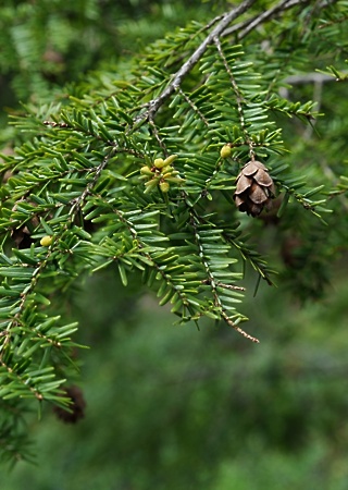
<question>Can you estimate how long the small cone on stem at (253, 188) is? In cm, please.</question>
<answer>I'd guess 2.0 cm.</answer>
<question>Estimate the small cone on stem at (253, 188)'s real width, not how big it looks in the image. In cm, please.</question>
<answer>Around 1.4 cm, I'd say.</answer>
